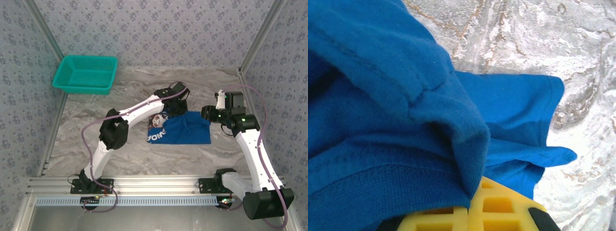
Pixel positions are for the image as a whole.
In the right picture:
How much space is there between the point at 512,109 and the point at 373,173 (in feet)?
0.536

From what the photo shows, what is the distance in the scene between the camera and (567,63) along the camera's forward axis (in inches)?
9.63

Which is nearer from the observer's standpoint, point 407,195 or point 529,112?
point 407,195

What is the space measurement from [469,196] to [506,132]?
0.142 metres

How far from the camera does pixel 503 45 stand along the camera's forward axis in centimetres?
19.4

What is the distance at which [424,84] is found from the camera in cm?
7.4

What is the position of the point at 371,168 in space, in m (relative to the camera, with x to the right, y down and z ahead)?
(-0.031, 0.018, 0.062)

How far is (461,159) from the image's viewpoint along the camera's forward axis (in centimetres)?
6.8

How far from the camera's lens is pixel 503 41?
19.3 cm

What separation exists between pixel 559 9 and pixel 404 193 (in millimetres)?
257

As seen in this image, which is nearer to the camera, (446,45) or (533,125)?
(446,45)

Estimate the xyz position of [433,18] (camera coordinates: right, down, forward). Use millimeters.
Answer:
(-26, -81, 158)

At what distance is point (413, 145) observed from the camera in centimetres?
7.0

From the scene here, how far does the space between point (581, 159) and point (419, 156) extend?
31.8cm

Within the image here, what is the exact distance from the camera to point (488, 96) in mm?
186

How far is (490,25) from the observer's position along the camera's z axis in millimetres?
183

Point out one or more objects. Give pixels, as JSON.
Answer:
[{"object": "t-shirt", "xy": [380, 96]}]

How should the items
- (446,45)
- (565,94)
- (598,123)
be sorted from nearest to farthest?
1. (446,45)
2. (565,94)
3. (598,123)
